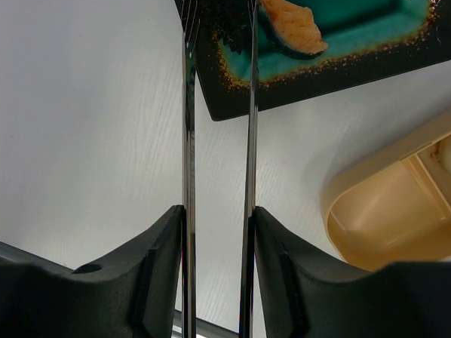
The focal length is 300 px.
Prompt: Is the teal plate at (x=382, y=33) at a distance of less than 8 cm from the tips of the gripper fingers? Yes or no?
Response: No

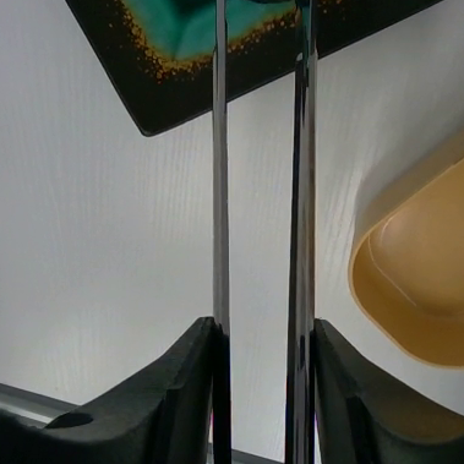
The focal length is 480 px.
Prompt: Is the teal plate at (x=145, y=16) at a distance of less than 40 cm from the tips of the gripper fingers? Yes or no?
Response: Yes

